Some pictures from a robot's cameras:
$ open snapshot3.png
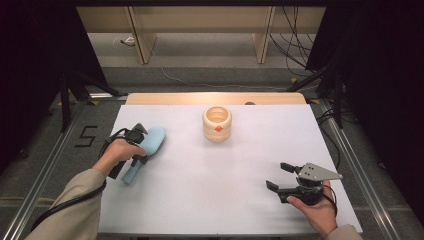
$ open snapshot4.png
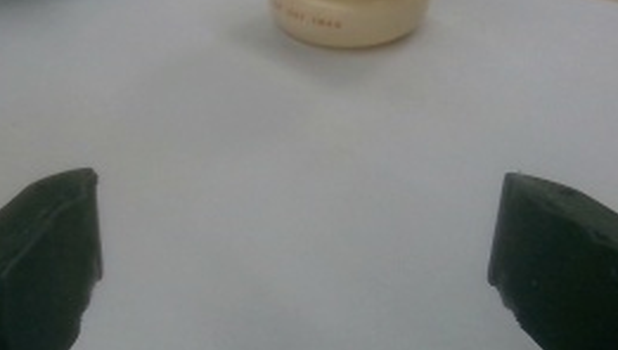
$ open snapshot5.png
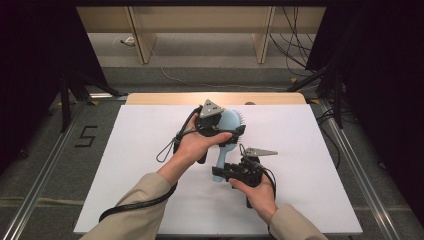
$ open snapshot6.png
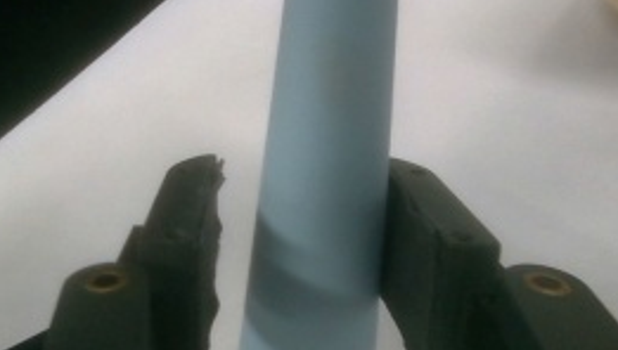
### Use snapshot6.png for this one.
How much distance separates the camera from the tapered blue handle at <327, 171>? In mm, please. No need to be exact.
Around 90 mm.

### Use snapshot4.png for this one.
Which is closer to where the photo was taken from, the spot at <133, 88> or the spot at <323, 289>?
The spot at <323, 289> sits closer.

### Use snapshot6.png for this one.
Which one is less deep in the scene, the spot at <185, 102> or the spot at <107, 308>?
The nearer one is the spot at <107, 308>.

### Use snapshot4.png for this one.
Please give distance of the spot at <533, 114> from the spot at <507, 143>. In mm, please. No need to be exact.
That's roughly 31 mm.

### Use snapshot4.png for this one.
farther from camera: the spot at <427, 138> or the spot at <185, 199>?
The spot at <427, 138> is deeper.

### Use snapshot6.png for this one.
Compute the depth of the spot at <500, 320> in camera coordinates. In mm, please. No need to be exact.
I'd say 70 mm.

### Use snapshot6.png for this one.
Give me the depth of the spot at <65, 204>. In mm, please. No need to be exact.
Its depth is about 294 mm.

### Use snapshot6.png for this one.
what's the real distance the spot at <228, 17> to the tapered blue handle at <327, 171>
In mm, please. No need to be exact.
~305 mm

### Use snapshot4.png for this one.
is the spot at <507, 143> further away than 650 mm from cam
No.

